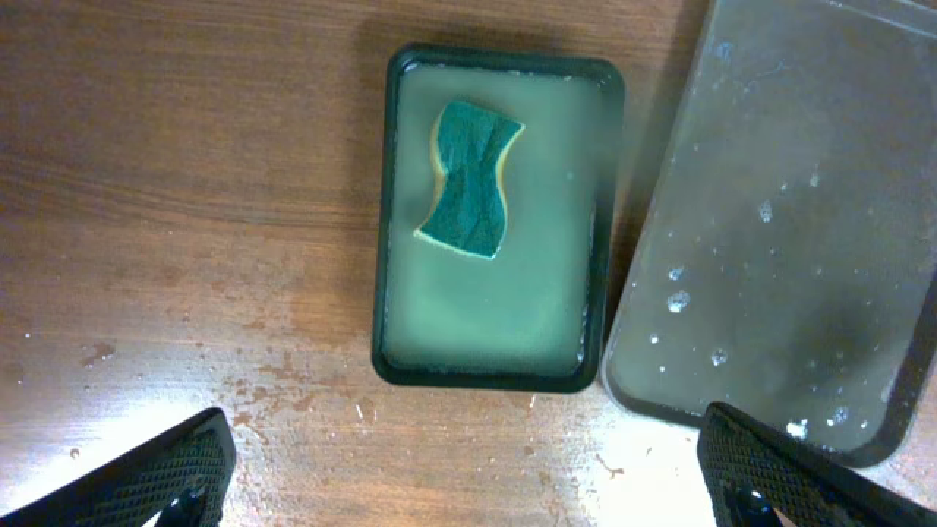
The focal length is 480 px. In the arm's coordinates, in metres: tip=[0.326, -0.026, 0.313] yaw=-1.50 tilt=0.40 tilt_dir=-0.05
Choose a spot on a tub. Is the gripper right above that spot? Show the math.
Tub: pixel (384, 220)
Spot straight below the gripper: (451, 282)
Error right in the image: about -0.057 m
Error up in the image: about 0.052 m
Image right, in the arm's axes = (cos(yaw), sin(yaw)) = (cos(-1.50), sin(-1.50)) = (0.071, -0.997)
Image up, in the arm's axes = (-sin(yaw), cos(yaw)) = (0.997, 0.071)
Move = error right * image right + error up * image up = -0.057 * (0.071, -0.997) + 0.052 * (0.997, 0.071) = (0.048, 0.061) m
Goal = tip + move = (0.326, -0.026) + (0.048, 0.061) = (0.374, 0.035) m
Length of the move = sqrt(0.048^2 + 0.061^2) = 0.078 m
Lined up (within 0.02 m)? 0.078 >= 0.02, so no
